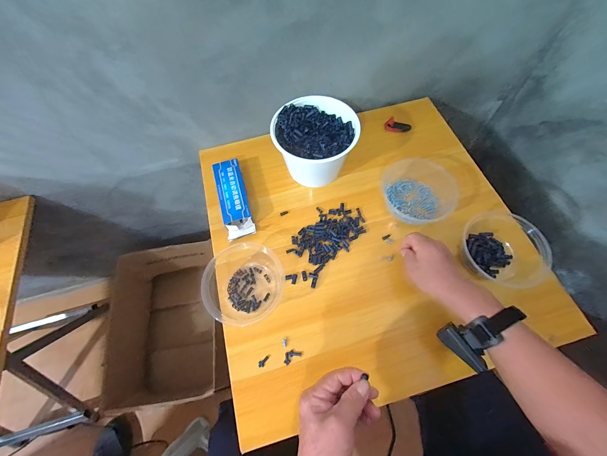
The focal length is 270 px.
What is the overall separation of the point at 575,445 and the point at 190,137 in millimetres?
765

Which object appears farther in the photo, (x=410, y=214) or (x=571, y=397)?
(x=410, y=214)

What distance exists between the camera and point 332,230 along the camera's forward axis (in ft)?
1.730

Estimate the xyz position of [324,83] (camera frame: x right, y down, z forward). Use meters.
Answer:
(0.047, -0.321, 0.590)

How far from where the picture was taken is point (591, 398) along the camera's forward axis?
0.889ft

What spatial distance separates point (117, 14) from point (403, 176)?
55.0 centimetres

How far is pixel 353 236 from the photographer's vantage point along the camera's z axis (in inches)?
20.55

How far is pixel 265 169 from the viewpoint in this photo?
2.008 feet

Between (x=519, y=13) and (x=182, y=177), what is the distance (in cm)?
83.8

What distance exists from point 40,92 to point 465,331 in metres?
0.778

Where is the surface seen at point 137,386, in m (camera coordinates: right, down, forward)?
(-0.514, 0.491, 0.824)

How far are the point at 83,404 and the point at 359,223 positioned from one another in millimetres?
1030

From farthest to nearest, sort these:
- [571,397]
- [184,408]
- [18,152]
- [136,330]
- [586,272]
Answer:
[184,408] → [136,330] → [586,272] → [18,152] → [571,397]

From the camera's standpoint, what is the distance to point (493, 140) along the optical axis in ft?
2.666

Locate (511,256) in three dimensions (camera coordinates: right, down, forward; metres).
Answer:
(0.378, 0.051, 0.482)

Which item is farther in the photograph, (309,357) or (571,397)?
(309,357)

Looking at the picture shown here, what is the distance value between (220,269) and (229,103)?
1.131 ft

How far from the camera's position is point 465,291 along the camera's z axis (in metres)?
0.385

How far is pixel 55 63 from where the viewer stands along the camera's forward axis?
413 millimetres

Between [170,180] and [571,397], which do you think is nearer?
[571,397]

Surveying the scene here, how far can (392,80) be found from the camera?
0.612 meters

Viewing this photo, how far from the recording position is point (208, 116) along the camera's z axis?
1.873 ft

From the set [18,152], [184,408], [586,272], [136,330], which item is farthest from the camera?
[184,408]
